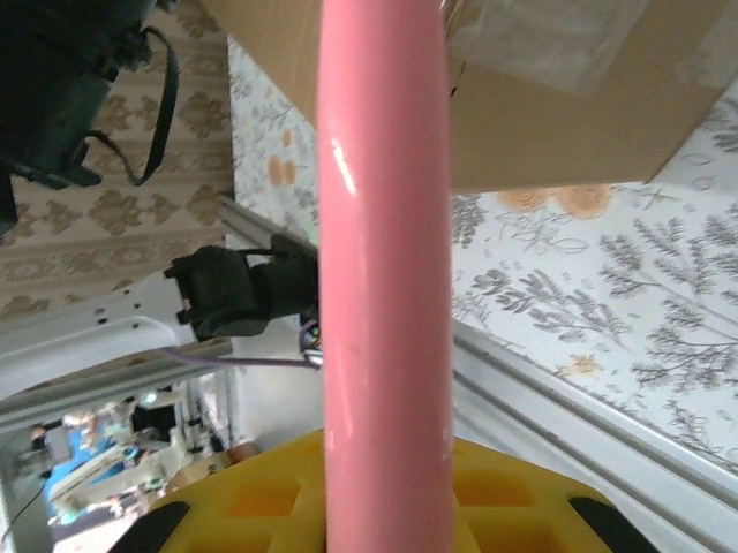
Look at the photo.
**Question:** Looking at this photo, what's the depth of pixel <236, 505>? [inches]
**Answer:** Roughly 2.6 inches.

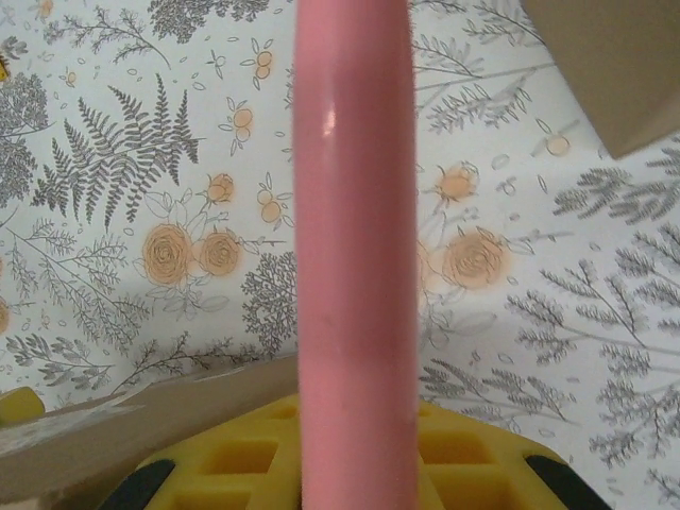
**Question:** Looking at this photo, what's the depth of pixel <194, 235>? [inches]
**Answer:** Roughly 10.2 inches.

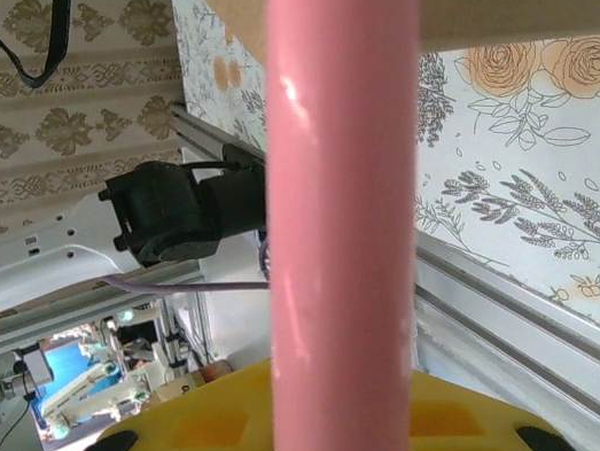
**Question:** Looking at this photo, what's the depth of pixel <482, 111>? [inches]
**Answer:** Roughly 8.8 inches.

